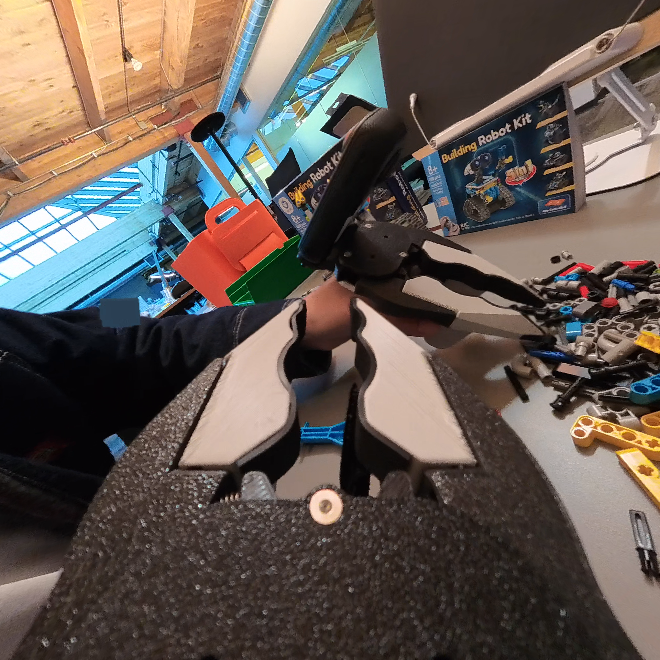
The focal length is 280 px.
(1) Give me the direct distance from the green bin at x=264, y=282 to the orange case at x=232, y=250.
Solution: 250mm
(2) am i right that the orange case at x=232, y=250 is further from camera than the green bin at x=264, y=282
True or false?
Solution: true
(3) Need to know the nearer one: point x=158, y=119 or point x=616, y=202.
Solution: point x=616, y=202
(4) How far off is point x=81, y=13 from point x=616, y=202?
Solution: 4310mm
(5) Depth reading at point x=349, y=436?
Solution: 185mm
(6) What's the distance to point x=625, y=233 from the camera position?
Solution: 246mm
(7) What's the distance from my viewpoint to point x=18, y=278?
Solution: 4762mm
